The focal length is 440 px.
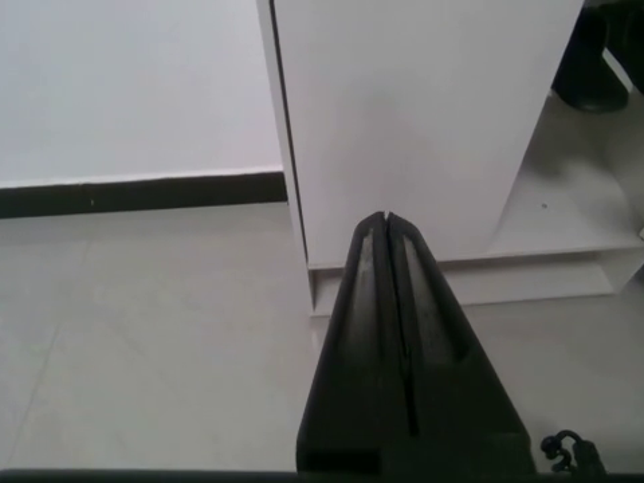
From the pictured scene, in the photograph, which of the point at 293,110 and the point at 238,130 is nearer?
the point at 293,110

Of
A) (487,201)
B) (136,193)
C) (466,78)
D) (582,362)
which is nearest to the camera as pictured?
(466,78)

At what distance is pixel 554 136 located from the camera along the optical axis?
58.1cm

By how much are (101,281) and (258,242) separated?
0.221m

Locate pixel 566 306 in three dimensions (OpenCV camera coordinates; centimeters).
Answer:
(33.1, 8.8, 57.2)

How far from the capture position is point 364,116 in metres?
0.335

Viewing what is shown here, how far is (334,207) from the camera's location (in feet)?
1.332

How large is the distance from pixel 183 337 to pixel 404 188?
35.1 cm

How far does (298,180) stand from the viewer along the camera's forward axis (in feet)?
1.244

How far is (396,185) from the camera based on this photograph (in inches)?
15.38

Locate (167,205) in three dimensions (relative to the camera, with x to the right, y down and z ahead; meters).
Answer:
(-0.233, -0.053, 0.673)

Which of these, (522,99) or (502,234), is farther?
(502,234)

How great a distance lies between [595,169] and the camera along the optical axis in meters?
0.545

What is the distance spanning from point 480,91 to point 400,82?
0.064m

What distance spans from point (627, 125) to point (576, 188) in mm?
94

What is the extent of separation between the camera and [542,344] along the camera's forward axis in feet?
1.777

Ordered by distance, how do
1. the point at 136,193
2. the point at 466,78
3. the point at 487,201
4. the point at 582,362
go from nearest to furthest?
the point at 466,78 → the point at 487,201 → the point at 582,362 → the point at 136,193

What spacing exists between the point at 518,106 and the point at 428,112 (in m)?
0.072

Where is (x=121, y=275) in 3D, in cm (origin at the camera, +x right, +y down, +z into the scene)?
(-28.0, 4.8, 62.7)

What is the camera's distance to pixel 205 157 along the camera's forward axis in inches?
24.81

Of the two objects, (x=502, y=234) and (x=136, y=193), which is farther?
(x=136, y=193)

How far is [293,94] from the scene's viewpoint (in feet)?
1.045

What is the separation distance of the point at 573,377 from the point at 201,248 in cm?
52.2
